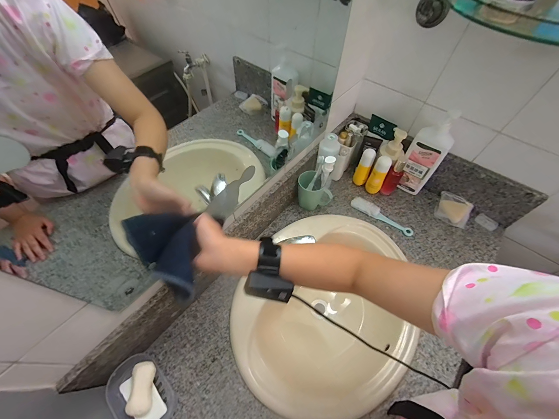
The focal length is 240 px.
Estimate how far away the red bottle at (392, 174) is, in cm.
78.9
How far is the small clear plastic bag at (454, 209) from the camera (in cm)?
78.5
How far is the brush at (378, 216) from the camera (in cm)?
78.1
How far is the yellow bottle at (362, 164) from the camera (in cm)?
81.3
